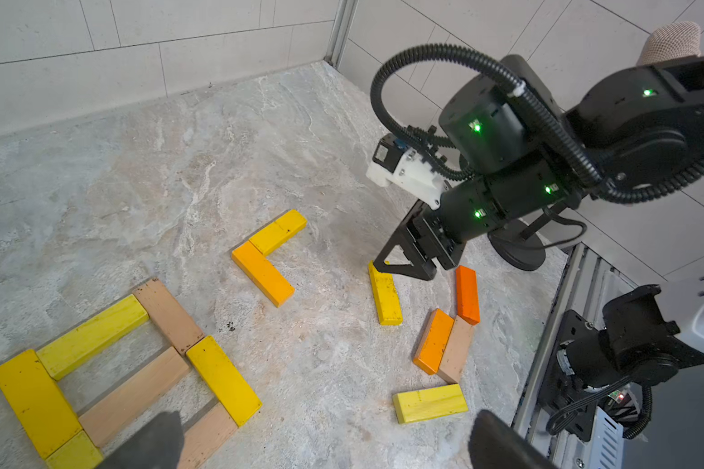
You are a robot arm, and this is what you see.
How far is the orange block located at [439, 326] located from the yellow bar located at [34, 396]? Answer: 43.4 centimetres.
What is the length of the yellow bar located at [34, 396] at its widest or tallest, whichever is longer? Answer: 8.7 centimetres.
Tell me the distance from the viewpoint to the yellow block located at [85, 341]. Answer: 29.1 centimetres.
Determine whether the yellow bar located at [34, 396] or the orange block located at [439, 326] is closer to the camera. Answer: The yellow bar.
